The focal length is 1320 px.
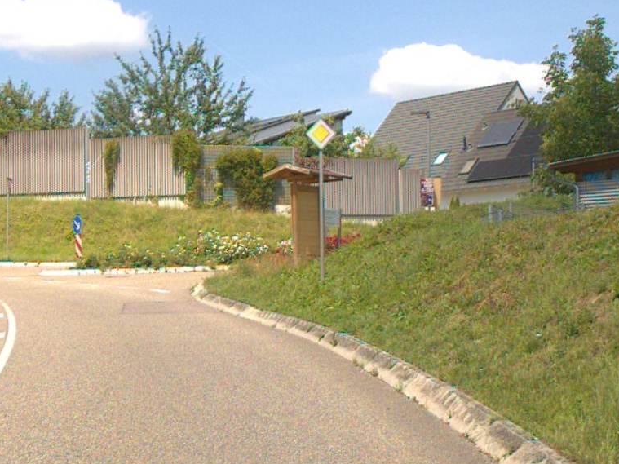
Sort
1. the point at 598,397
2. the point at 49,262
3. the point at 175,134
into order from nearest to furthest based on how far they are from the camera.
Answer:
the point at 598,397, the point at 49,262, the point at 175,134

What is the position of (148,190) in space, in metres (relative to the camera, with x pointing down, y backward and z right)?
(-1.85, -61.14, -7.51)

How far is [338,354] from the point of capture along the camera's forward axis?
16.6 m

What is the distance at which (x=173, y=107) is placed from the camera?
65.2m

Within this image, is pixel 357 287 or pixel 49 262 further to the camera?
pixel 49 262

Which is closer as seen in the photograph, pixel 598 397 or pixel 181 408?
pixel 598 397

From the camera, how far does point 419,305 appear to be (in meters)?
18.1

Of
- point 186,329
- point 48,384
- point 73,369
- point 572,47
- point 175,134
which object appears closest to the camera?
point 48,384

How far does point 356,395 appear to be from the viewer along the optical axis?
12996mm

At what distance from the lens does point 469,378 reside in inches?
481

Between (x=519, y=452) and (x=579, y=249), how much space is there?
6766mm

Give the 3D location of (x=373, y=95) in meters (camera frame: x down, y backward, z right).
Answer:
(-2.42, -24.49, 1.19)

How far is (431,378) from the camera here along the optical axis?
13029 mm

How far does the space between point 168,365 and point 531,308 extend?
14.6 ft

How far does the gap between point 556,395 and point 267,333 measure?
10.3 metres

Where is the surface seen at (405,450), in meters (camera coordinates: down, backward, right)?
(1.55, -9.83, 0.71)

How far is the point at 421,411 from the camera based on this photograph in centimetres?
1195

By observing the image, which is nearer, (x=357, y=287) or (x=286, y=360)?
(x=286, y=360)

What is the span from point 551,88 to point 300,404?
3462 cm

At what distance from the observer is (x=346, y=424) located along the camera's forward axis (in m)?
11.3

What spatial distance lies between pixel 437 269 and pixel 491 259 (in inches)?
67.7

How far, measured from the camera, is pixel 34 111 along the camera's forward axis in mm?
71514

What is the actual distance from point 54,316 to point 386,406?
45.4 ft
